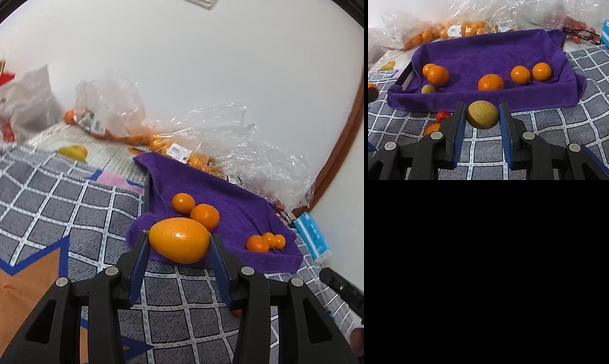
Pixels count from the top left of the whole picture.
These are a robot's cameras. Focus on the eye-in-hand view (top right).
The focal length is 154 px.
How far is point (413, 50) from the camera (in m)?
0.482
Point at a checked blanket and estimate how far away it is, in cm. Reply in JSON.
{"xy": [604, 110], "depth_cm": 16.9}
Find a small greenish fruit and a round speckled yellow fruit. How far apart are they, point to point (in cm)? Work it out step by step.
Small greenish fruit: at (428, 89), depth: about 25.9 cm
Round speckled yellow fruit: at (482, 114), depth: about 10.6 cm
Offset across the image: about 9.7 cm
Depth offset = 25.9 - 10.6 = 15.3 cm
Straight-line distance = sqrt(offset across the image^2 + depth offset^2) = sqrt(9.7^2 + 15.3^2) = 18.1 cm
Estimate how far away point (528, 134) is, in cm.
7.5
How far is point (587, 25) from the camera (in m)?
0.358
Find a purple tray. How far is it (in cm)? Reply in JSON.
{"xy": [492, 52], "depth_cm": 36.5}
